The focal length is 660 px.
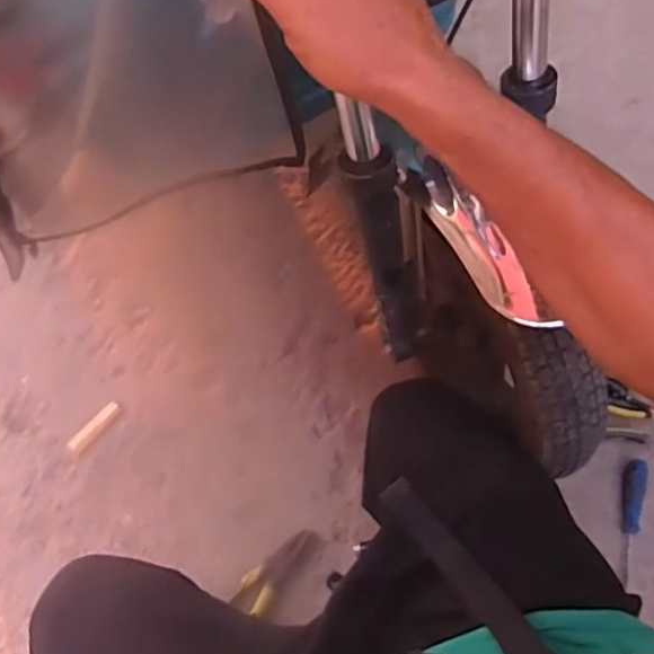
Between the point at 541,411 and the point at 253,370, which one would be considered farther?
the point at 253,370

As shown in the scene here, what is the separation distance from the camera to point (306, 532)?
907mm

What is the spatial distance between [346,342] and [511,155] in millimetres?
716

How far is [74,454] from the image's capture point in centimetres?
98.6

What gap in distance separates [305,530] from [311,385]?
0.22 metres

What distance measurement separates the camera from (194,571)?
0.91m

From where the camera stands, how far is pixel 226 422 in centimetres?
100.6

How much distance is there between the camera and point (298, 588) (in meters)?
0.85

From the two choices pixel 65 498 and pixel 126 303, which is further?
pixel 126 303

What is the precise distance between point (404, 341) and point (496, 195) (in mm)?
419

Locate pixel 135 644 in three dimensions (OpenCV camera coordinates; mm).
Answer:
(-181, 301, 625)

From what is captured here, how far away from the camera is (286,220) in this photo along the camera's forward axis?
3.562 feet

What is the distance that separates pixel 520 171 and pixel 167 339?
32.58 inches

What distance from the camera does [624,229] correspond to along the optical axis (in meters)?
0.33

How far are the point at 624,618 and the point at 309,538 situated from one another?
44.2 cm

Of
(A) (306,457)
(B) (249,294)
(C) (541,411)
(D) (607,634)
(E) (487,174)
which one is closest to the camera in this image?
(E) (487,174)

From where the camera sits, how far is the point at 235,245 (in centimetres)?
109.7

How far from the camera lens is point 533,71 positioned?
59.2cm

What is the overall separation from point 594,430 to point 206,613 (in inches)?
16.56

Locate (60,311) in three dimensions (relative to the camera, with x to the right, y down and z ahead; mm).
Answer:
(-432, -24, 1089)

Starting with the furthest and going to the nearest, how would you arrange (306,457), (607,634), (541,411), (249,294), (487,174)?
1. (249,294)
2. (306,457)
3. (541,411)
4. (607,634)
5. (487,174)

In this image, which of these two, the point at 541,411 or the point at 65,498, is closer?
the point at 541,411

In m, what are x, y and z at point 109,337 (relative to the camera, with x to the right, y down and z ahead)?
(-0.349, 0.018, 1.076)
